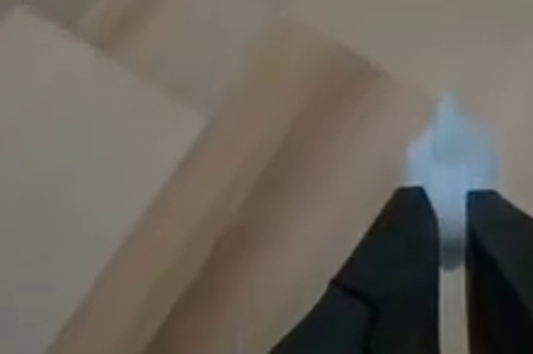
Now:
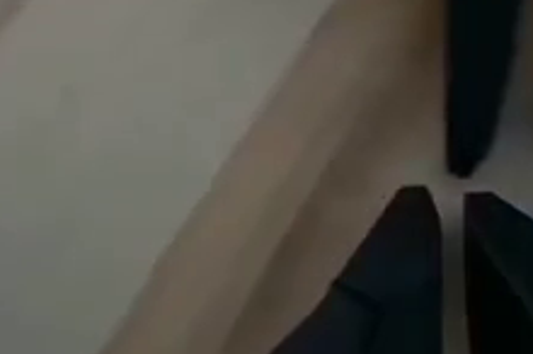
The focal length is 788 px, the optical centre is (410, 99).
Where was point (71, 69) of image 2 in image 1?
out of view
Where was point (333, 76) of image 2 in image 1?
[194, 204]
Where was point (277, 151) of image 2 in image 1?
[139, 274]
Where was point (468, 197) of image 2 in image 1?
on the gripper
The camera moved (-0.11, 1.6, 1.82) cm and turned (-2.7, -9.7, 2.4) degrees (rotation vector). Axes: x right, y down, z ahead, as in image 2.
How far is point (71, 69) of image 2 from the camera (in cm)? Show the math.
Match in image 1: out of view, so can't triangulate
Estimated depth: about 11.8 cm
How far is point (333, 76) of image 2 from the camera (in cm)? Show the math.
Match in image 1: (194, 204)
Lens distortion: small
With the camera's turn undone = (194, 204) rotated by (2.7, 9.7, -2.4) degrees = (337, 170)
Shift in y = 170 - 76 = 94 px
Pixels from centre = 170 - 99 = 71 px
Depth = (focal length * move down - pixels from centre * move ahead) / shift = (788 * 1.6 - 71 * 1.82) / 94 = (1260.8 - 129.22) / 94 = 1131.58 / 94 = 12.0 cm
